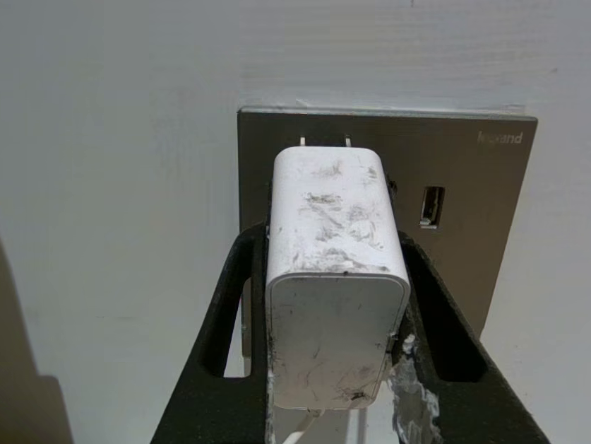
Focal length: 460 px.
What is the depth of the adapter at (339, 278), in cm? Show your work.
Actual size ≈ 2.8 cm
Edge pixels: (266, 278), (408, 278)
Size in pixels = 408 − 266 = 142 px
Depth = focal length × actual size / size in pixels = 460 × 2.8 / 142 = 9.1 cm
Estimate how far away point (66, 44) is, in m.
0.143
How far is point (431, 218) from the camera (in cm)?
15.1
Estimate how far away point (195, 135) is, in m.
0.153
